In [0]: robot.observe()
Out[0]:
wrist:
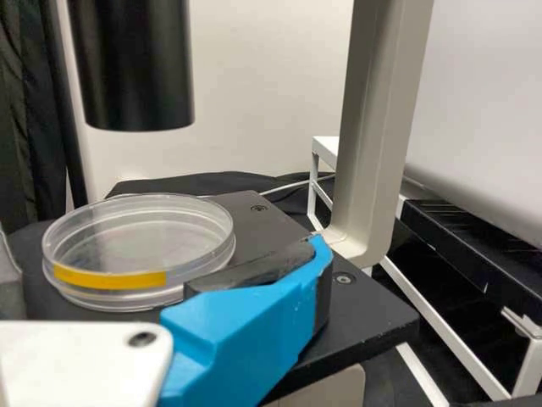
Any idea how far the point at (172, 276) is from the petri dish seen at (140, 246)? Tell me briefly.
About 2.7 cm apart.

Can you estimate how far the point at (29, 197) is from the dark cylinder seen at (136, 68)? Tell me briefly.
Just about 80.6 cm.

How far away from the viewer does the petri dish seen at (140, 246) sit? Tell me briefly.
Roughly 18.2 cm from the viewpoint.

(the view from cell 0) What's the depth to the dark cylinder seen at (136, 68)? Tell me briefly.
Around 13.8 cm.

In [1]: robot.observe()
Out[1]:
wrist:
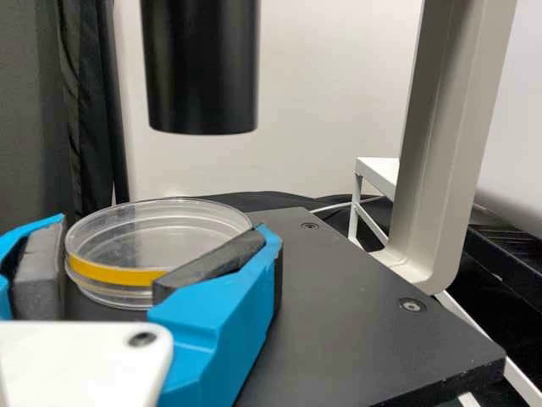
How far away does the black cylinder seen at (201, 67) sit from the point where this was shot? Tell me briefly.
Somewhere near 13.1 cm.

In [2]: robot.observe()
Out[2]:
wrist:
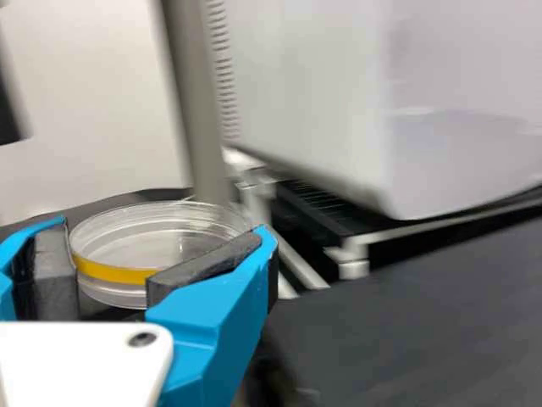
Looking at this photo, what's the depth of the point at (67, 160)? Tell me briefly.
90.4 cm.

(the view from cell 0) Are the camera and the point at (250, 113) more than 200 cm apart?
No.

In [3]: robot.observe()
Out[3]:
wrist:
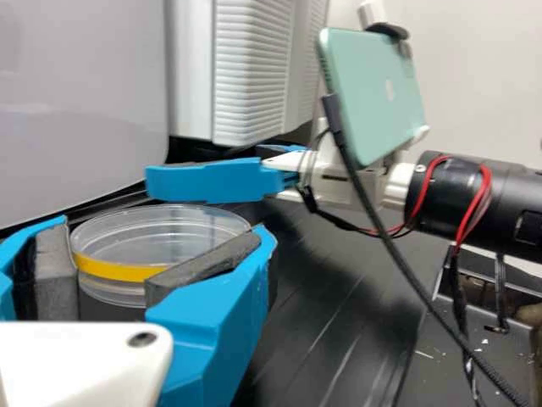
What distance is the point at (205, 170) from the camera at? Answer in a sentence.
Its depth is about 27.6 cm.

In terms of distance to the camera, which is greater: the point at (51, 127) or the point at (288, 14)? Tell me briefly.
Farther: the point at (288, 14)

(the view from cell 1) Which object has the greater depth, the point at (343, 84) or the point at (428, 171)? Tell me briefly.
The point at (343, 84).

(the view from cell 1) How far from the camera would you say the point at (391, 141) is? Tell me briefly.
Approximately 94.6 cm.

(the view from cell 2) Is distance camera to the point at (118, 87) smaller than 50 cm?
No.

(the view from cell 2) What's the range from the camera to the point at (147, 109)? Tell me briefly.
About 93.1 cm.

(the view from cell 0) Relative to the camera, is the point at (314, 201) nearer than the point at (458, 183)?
No.

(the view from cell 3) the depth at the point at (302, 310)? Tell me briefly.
Roughly 22.1 cm from the viewpoint.

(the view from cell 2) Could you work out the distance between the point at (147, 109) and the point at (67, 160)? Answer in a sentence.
It comes to 22.2 cm.

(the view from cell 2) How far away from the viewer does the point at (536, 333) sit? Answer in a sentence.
Its depth is about 19.2 cm.

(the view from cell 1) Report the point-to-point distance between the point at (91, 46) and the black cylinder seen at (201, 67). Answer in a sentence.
I get 77.5 cm.

